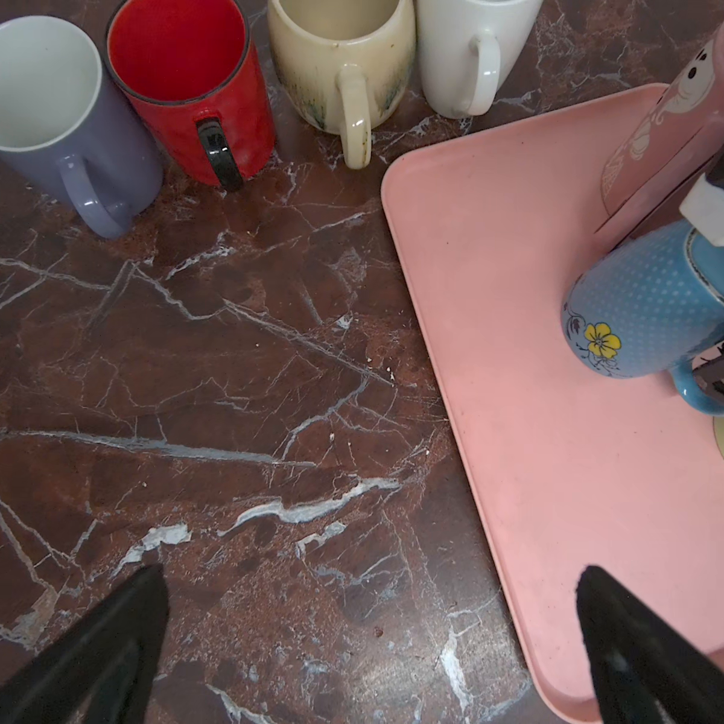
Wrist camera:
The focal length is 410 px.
For alignment with the lilac mug at pixel (38, 104), the direction of travel is left.
To be level with the red mug at pixel (180, 49), the gripper must still advance 0.285 m.
Compared with the jaws, the white mug at pixel (473, 34) is off to the right.
Aligning the claw with the blue mug at pixel (674, 295) in the end effector's frame takes 0.169 m to the right and 0.016 m up.
The lateral shift required before the jaws line up with the red mug at pixel (180, 49) is 0.133 m to the left.
The forward distance from the fingertips along the approach axis to the blue mug at pixel (674, 295) is 0.155 m.
